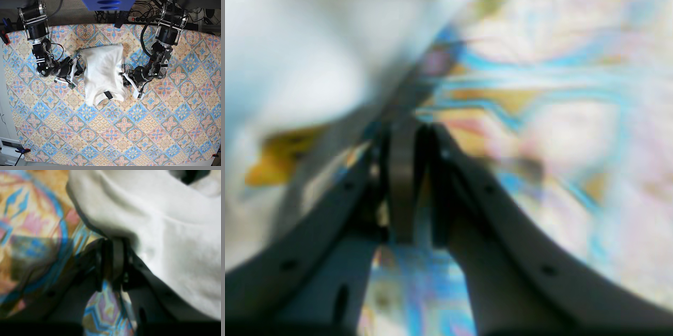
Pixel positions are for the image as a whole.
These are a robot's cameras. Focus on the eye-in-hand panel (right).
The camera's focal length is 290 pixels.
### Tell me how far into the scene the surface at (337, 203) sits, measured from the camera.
Looks like 7.6 cm.

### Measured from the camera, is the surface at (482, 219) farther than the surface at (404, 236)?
no

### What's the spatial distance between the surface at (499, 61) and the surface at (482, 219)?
Approximately 7.3 cm.

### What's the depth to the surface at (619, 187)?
I'd say 12.7 cm.

